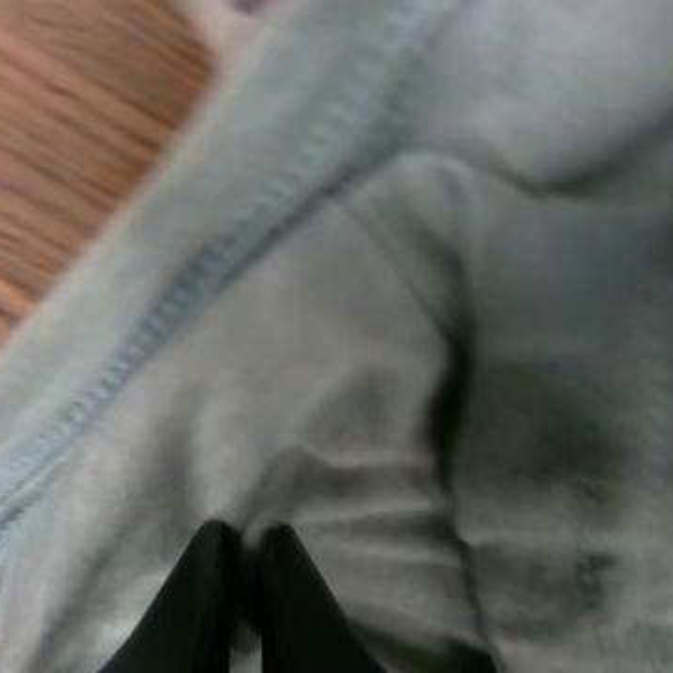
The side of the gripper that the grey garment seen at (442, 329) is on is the right.
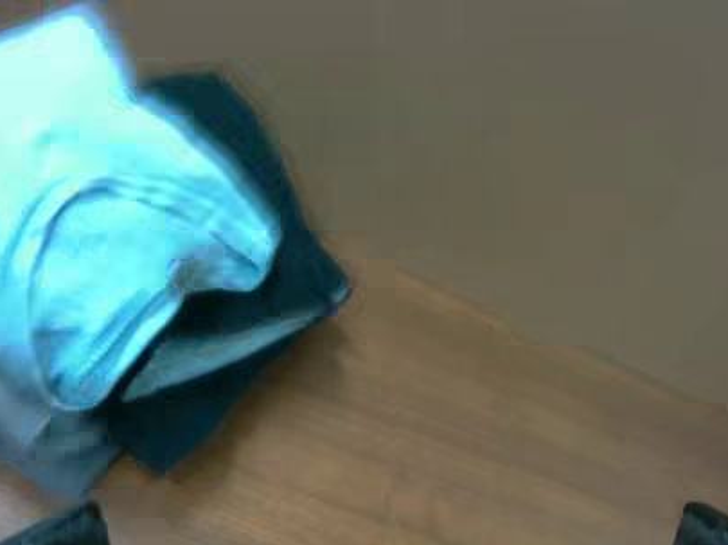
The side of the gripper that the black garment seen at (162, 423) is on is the left.
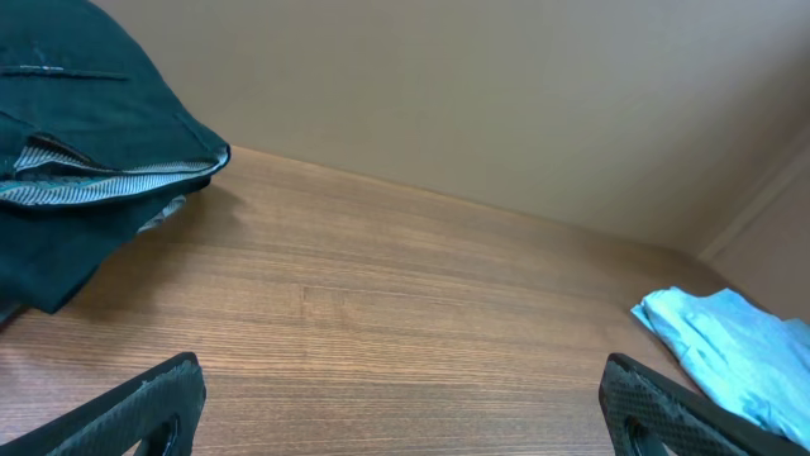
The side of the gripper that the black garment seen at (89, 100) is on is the left.
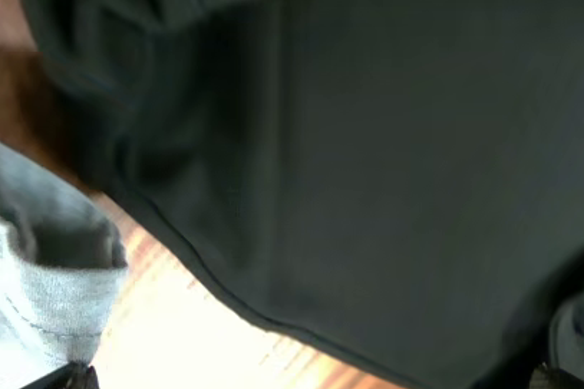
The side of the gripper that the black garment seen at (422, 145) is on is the right.
